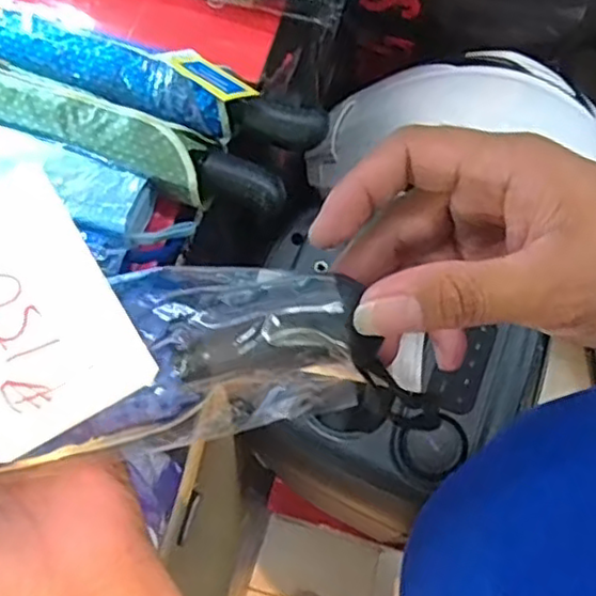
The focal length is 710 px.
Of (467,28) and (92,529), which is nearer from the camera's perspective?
(92,529)

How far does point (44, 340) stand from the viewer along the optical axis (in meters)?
0.242

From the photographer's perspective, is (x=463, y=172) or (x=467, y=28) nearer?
(x=463, y=172)

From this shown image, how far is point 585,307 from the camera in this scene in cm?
23.8

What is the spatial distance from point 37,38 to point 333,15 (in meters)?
0.233

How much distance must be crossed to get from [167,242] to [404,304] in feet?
1.152

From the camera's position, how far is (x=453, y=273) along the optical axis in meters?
0.239

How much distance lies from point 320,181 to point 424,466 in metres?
0.379

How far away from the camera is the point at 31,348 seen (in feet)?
0.796

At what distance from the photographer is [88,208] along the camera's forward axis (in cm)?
51.5

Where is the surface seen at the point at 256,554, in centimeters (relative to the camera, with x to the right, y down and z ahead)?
(-7.0, 43.9, 121.7)

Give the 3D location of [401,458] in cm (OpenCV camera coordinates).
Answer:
(7.1, 11.1, 49.2)

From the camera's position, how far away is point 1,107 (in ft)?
1.778

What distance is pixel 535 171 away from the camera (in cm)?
24.6

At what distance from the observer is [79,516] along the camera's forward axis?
0.252m

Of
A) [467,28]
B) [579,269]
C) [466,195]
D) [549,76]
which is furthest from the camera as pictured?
[467,28]

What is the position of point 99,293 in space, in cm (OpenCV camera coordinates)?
(-6.7, -0.2, 24.0)

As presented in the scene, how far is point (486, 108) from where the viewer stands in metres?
0.709

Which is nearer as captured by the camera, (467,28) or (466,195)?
(466,195)

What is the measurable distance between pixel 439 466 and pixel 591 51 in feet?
4.455

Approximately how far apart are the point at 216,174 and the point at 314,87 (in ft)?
0.976

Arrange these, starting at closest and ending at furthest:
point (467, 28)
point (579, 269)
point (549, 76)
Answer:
point (579, 269)
point (549, 76)
point (467, 28)

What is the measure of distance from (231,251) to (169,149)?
6.30 inches
